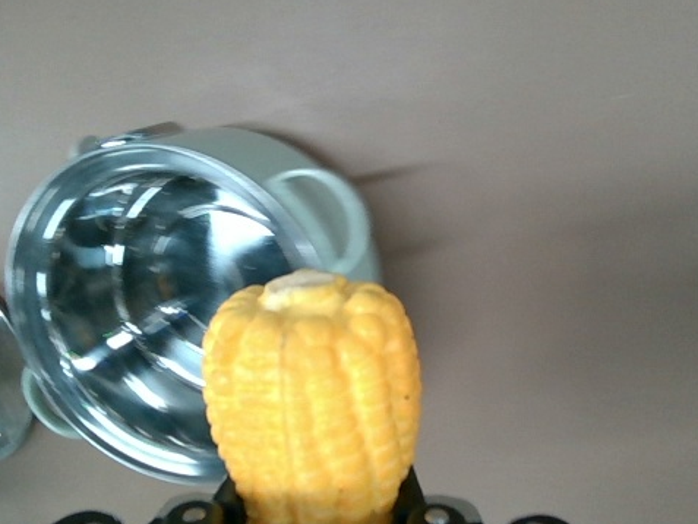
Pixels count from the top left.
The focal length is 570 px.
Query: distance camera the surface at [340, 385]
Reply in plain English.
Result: The surface at [340, 385] is at a depth of 11.0 centimeters.
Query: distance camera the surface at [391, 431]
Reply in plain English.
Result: The surface at [391, 431] is at a depth of 11.5 centimeters.
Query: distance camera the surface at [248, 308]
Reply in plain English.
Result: The surface at [248, 308] is at a depth of 12.1 centimeters.
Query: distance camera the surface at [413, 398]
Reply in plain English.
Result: The surface at [413, 398] is at a depth of 11.8 centimeters.
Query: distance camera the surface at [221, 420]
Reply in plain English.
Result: The surface at [221, 420] is at a depth of 11.8 centimeters.
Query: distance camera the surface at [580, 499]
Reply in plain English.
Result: The surface at [580, 499] is at a depth of 47.2 centimeters.
